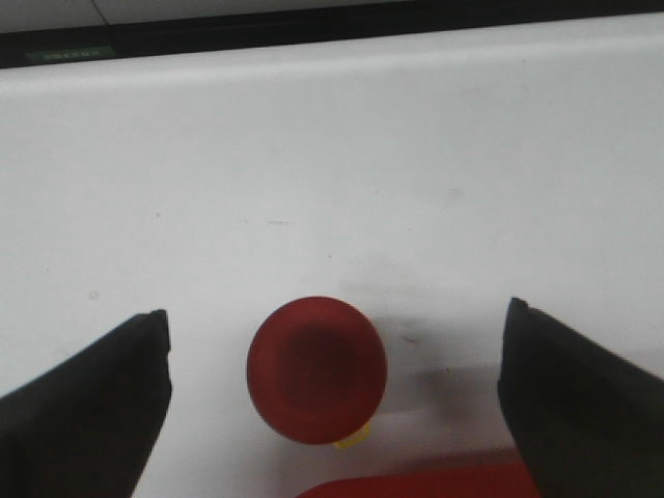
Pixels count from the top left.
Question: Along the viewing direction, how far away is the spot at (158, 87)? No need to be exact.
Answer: 255mm

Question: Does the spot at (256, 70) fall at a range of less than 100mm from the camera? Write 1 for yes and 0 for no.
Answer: 0

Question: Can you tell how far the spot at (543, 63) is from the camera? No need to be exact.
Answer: 255mm

